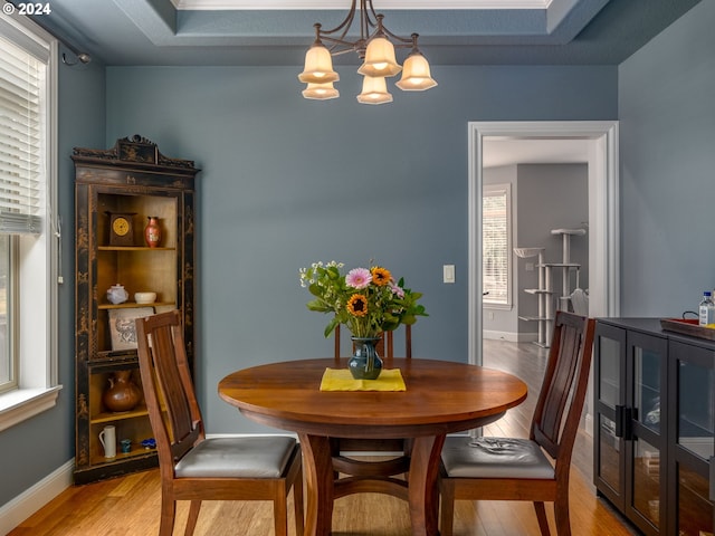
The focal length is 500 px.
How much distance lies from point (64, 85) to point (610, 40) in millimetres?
3072

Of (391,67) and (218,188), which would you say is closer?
(391,67)

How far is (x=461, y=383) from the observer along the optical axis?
1.87 m

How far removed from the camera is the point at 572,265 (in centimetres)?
691

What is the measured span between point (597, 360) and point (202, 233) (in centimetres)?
242

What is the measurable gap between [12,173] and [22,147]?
0.15 meters

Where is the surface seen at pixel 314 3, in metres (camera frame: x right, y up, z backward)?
(-0.23, 1.43, -2.73)

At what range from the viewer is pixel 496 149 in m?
6.42

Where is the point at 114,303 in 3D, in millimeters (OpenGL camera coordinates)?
(-1421, -206, -2945)

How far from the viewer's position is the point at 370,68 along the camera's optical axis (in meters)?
1.85

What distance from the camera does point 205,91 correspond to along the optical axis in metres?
3.26

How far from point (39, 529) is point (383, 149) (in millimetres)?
2722

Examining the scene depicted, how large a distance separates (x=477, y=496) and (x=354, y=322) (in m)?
0.74

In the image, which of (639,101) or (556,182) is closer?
(639,101)

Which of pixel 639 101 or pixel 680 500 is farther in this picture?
pixel 639 101

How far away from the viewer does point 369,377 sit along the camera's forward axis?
1896mm

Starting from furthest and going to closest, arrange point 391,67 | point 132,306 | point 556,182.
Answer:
1. point 556,182
2. point 132,306
3. point 391,67

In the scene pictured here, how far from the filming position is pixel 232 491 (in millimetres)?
1742

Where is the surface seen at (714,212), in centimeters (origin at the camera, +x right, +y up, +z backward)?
(169, 26, -238)

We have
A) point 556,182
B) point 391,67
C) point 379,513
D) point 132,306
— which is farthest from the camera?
point 556,182

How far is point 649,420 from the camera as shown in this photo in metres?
2.13

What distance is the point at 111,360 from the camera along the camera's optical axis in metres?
2.84

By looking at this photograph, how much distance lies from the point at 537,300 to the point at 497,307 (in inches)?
23.3
